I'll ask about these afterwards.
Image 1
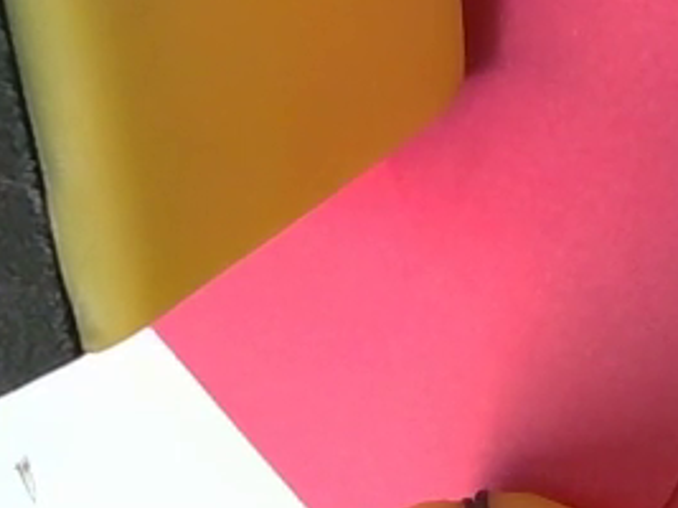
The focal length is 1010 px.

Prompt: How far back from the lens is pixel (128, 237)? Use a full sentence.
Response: Seen from the camera, pixel (128, 237) lies at a depth of 70 mm.

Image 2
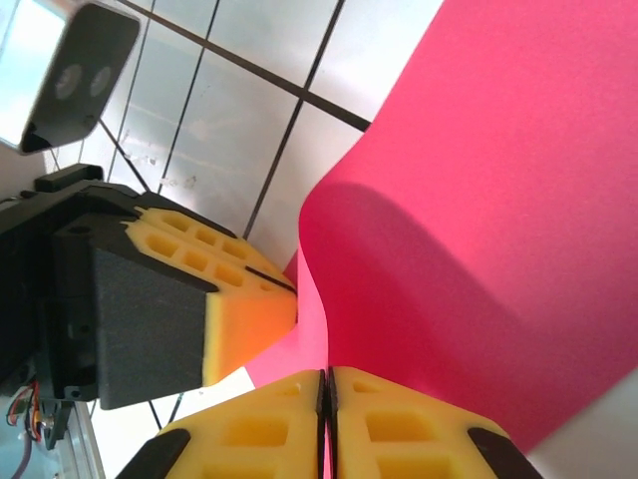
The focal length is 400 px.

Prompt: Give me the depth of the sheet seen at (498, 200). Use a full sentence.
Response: The sheet seen at (498, 200) has a depth from the camera of 99 mm.

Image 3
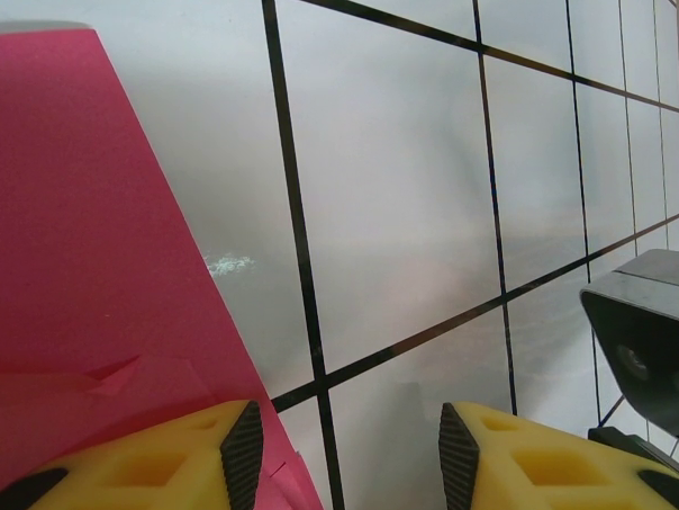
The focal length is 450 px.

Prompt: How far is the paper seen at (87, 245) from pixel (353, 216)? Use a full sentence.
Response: The segment joining the paper seen at (87, 245) and pixel (353, 216) has a length of 67 mm.

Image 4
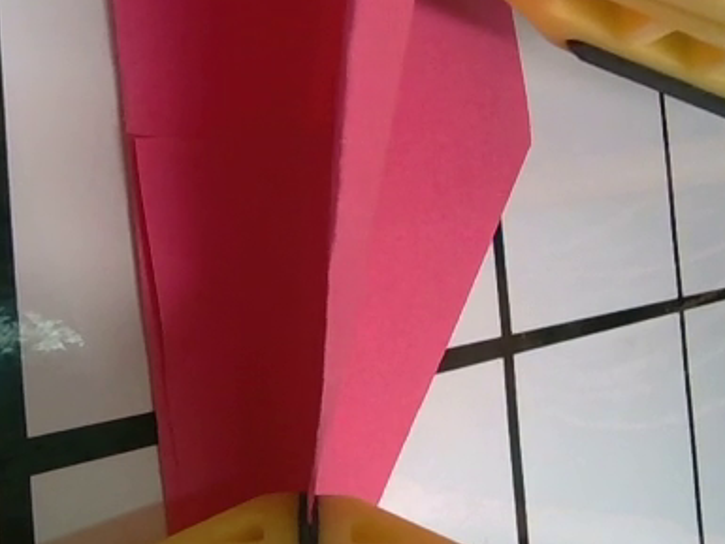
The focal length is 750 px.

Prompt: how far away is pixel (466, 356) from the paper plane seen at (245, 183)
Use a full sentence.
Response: The paper plane seen at (245, 183) and pixel (466, 356) sit about 62 mm from each other.

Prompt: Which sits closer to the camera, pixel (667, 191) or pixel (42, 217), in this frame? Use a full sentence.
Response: In the depth comparison of pixel (667, 191) and pixel (42, 217), the closer one is pixel (42, 217).

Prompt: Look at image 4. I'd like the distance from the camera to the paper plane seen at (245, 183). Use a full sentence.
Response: Measured from the camera, the paper plane seen at (245, 183) is 95 mm away.

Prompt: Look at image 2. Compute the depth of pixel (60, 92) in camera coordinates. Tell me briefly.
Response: The scene depth at pixel (60, 92) is 101 mm.

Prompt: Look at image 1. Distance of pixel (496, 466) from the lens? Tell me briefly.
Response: In camera coordinates, pixel (496, 466) has a depth of 97 mm.

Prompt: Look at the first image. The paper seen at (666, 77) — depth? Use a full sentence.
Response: The distance from the camera to the paper seen at (666, 77) comes out to 78 mm.

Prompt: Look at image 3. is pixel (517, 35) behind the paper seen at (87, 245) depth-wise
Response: yes

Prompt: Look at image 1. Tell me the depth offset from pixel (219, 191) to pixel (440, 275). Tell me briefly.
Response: The extra depth of pixel (440, 275) over pixel (219, 191) is 25 mm.

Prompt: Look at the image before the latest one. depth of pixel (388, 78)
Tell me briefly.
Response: The camera sees pixel (388, 78) at a depth of 135 mm.

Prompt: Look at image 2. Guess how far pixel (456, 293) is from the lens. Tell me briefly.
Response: Pixel (456, 293) is at a depth of 106 mm.

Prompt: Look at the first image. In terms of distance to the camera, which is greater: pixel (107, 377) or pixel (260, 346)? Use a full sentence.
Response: From the camera's viewpoint, the farther of pixel (107, 377) and pixel (260, 346) is pixel (107, 377).

